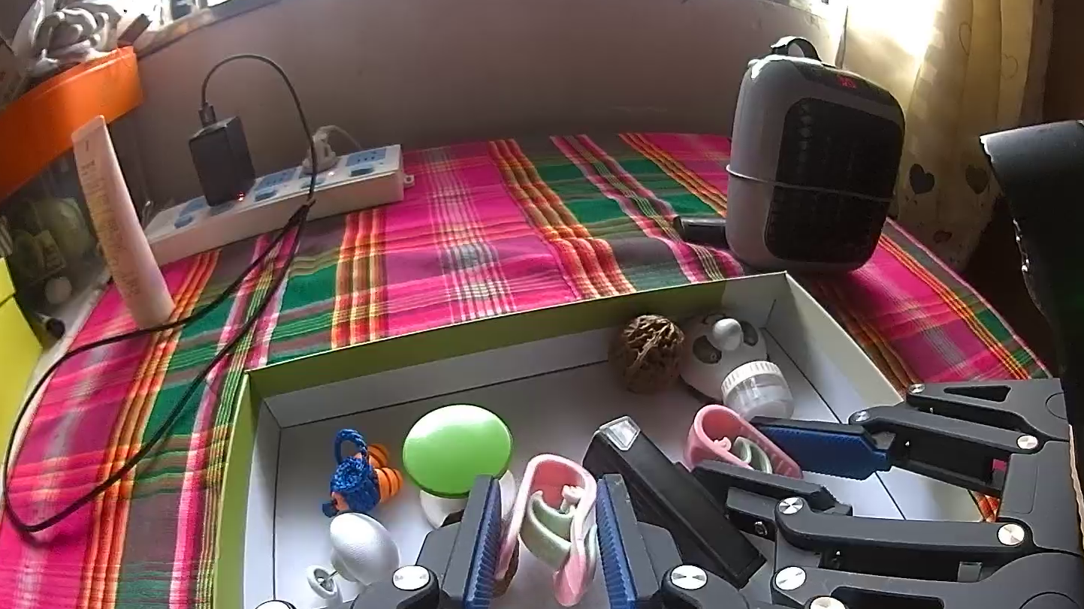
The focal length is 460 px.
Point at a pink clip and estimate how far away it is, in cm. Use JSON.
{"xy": [559, 523], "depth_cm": 11.0}
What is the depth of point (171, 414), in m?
0.170
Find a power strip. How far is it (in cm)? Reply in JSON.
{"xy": [285, 203], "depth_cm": 29.3}
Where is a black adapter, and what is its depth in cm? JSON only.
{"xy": [222, 158], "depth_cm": 27.2}
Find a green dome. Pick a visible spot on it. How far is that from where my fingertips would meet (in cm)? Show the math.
Where the fingertips would meet: at (545, 492), depth ≈ 13.1 cm
Green dome: at (457, 451), depth ≈ 13.3 cm
Ahead = object depth − fingertip depth = 13.3 − 13.1 = 0.2 cm
Right of the fingertips ≈ -2.6 cm
Down from the fingertips ≈ -1.1 cm
Distance = √(ahead² + right² + down²) = √(0.2² + (-2.6)² + (-1.1)²) = 2.8 cm
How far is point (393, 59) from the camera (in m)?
0.396
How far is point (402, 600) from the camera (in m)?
0.070
